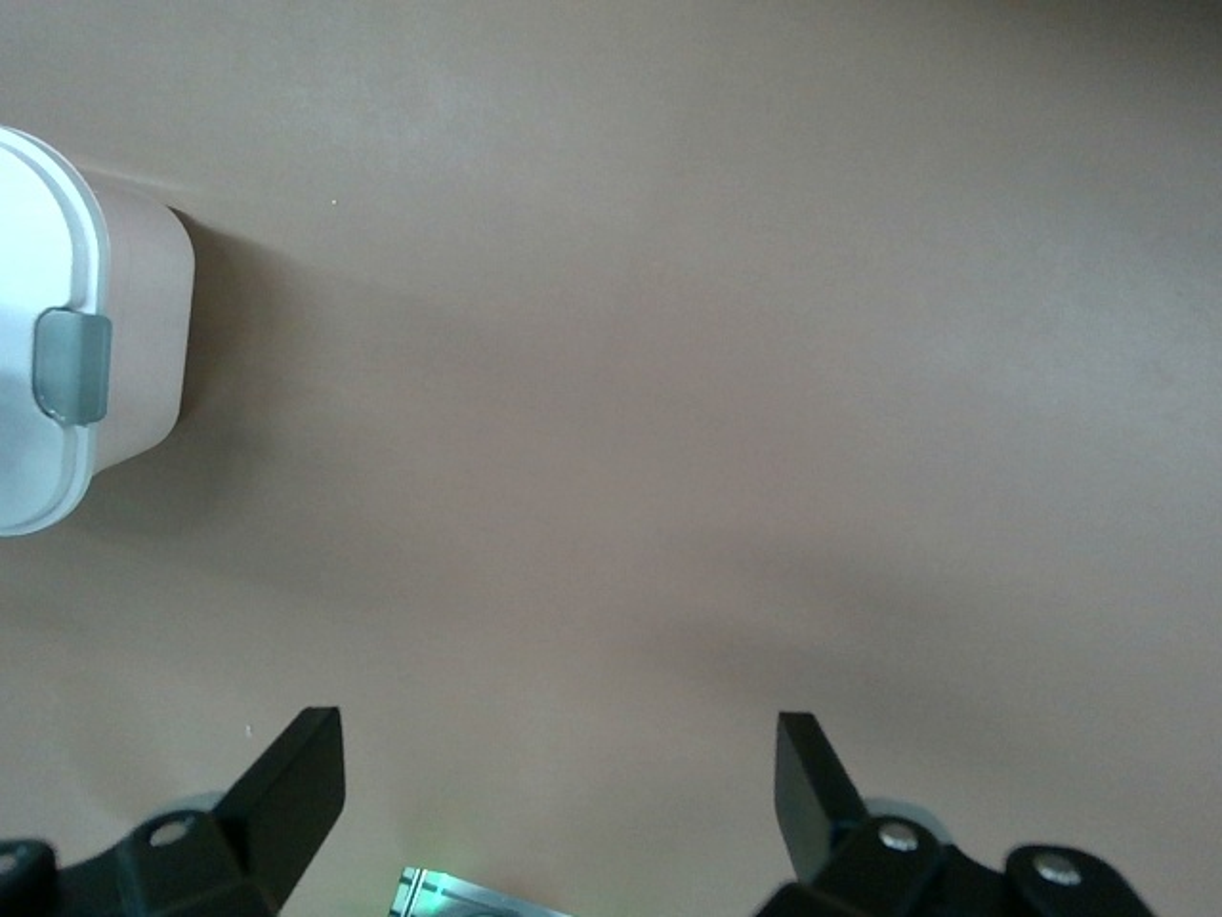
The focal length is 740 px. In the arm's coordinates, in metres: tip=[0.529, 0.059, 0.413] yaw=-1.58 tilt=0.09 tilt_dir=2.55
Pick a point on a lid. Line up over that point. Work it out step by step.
Lid: at (52, 230)
Spot straight below the gripper: (622, 437)
Offset right in the picture ≈ -0.310 m
Offset up in the picture ≈ 0.143 m
Picture right, in the arm's axes = (cos(yaw), sin(yaw)) = (cos(-1.58), sin(-1.58)) = (-0.009, -1.000)
Picture up, in the arm's axes = (-sin(yaw), cos(yaw)) = (1.000, -0.009)
Move = offset right × picture right + offset up × picture up = -0.310 × (-0.009, -1.000) + 0.143 × (1.000, -0.009) = (0.146, 0.309) m
Goal = tip + move = (0.529, 0.059) + (0.146, 0.309) = (0.675, 0.368) m
Length of the move = √(0.146² + 0.309²) = 0.342 m
Lined up before moving (within 0.02 m)? 0.342 ≥ 0.02, so no
